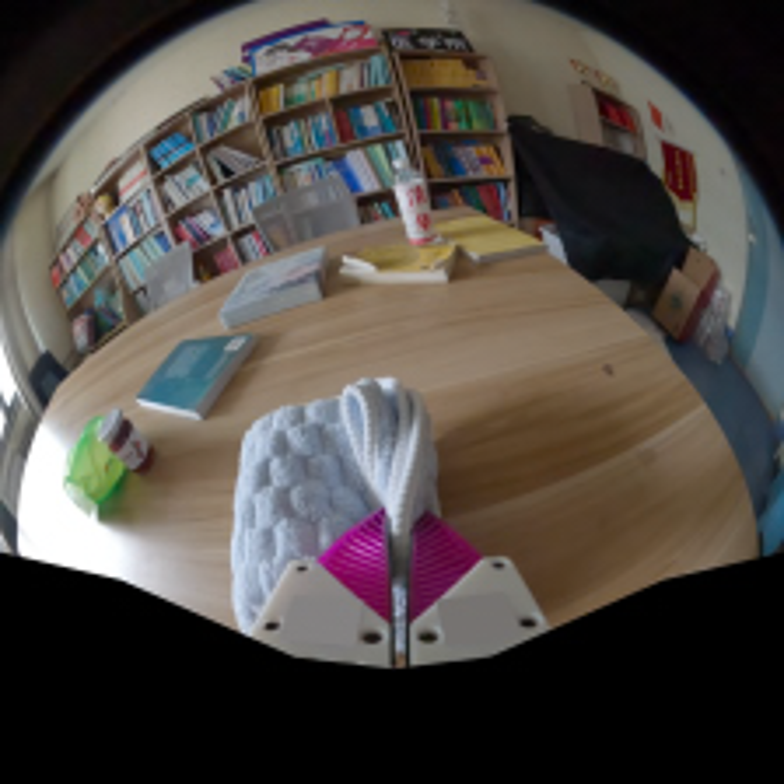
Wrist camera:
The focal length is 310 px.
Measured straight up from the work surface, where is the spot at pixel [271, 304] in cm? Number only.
2.2
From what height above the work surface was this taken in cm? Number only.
23.8
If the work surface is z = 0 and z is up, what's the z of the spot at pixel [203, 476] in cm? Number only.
0.0
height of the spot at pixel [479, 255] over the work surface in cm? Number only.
1.6
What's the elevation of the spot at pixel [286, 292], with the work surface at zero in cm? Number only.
3.6
